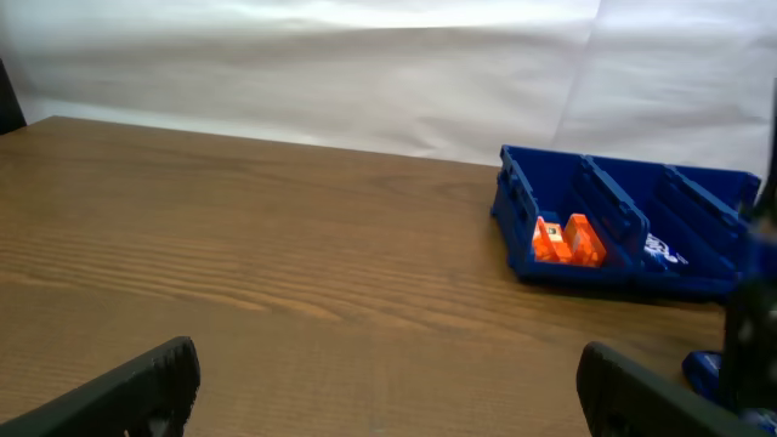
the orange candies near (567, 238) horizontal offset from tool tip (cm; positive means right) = 17.7
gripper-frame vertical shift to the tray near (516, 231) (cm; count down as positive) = 10.8
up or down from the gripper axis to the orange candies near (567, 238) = down
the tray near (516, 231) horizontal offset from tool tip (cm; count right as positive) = 11.6
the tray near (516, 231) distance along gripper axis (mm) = 276
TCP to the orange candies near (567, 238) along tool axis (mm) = 298
